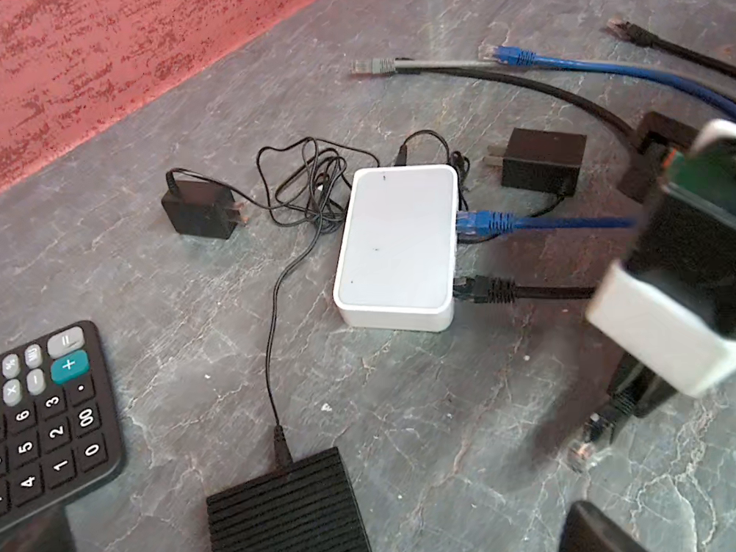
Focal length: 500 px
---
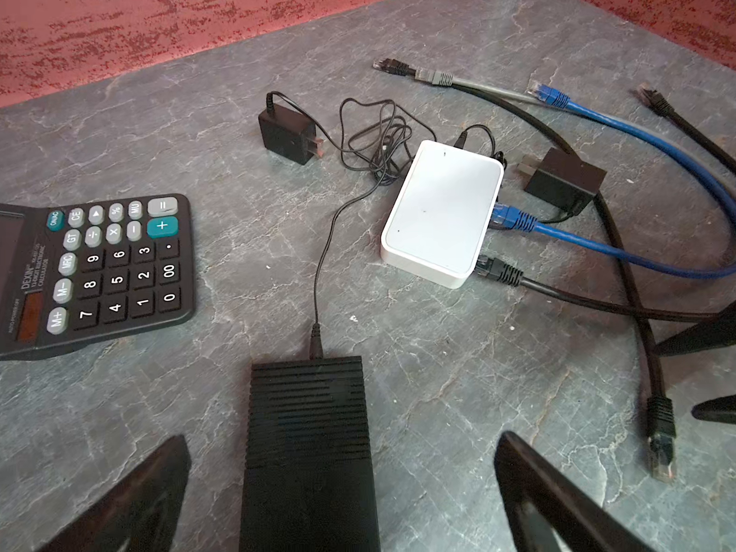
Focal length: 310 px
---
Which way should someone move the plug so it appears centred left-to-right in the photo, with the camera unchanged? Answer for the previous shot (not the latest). right
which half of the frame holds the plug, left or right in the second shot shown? right
